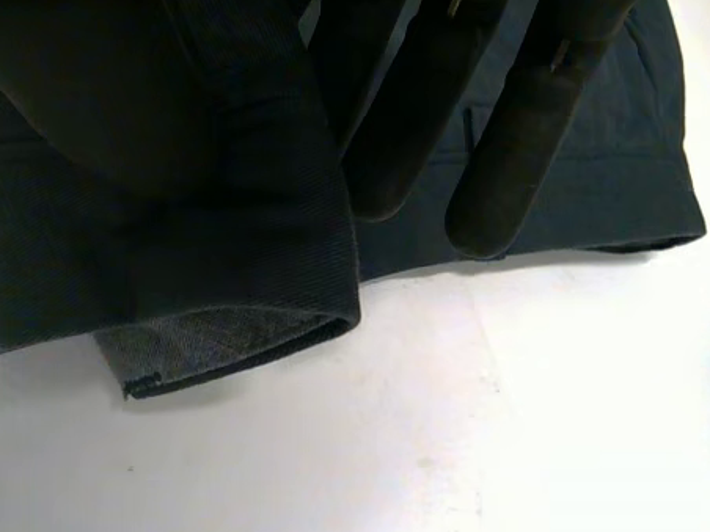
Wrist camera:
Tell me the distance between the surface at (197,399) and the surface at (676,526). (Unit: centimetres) about 22.0 cm
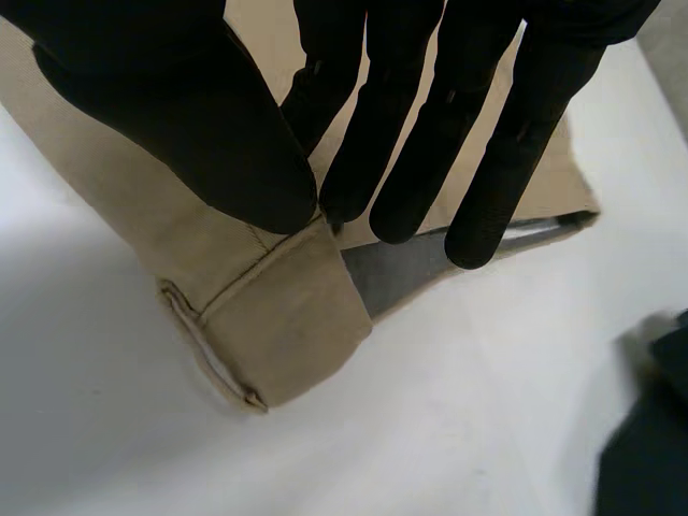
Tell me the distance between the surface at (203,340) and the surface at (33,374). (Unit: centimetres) about 5.3 cm
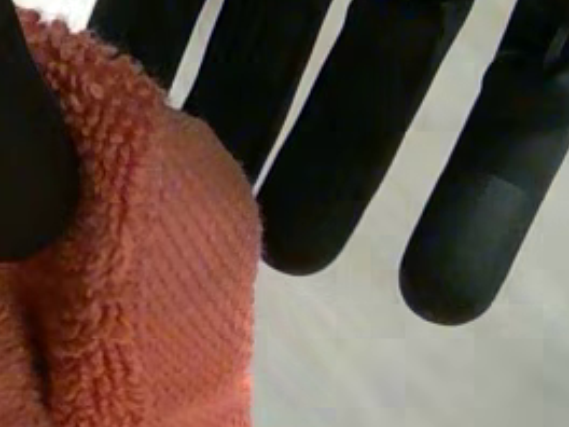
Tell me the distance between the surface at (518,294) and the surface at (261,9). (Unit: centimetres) about 52.7 cm
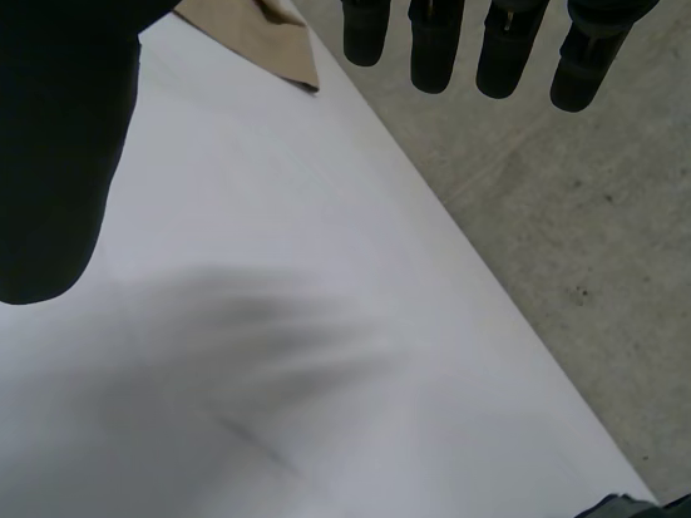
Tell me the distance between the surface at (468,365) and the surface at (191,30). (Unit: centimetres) about 37.9 cm
